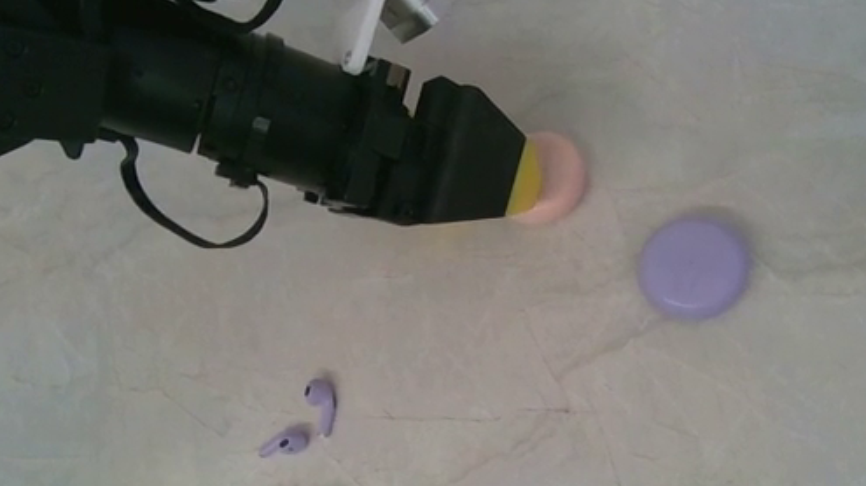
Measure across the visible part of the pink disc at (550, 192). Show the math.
Real size: about 4.5 cm
Endpoints: (544, 222), (562, 137)
Apparent size = sqrt((562 - 544)^2 + (222 - 137)^2) = 87 px
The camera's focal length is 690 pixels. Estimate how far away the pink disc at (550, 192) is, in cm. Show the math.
Distance = focal length * real size / apparent size = 690 * 4.5 / 87 = 35.7 cm
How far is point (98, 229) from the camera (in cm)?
49.1
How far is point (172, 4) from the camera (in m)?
0.242
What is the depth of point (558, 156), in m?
0.349
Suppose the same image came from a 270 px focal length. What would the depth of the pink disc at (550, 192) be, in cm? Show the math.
Distance = focal length * real size / apparent size = 270 * 4.5 / 87 = 14.0 cm
